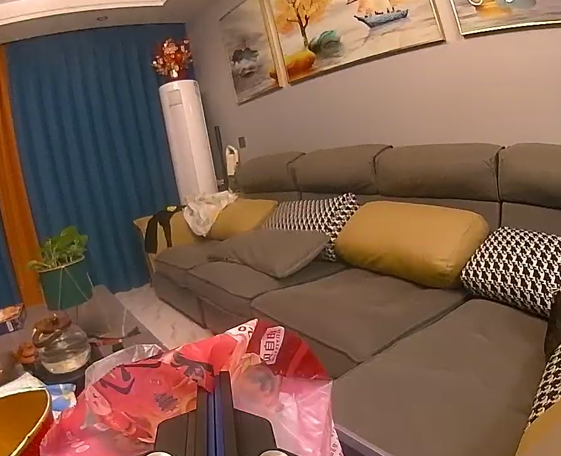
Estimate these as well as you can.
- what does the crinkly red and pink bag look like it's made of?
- Thin plastic
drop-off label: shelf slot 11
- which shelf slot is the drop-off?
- Slot 11
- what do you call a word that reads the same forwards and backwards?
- It's called a palindrome.
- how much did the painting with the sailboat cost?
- Can't tell from the photo
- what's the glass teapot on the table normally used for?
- It's normally used for brewing and serving tea.
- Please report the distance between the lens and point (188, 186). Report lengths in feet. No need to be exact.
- Roughly 11 ft
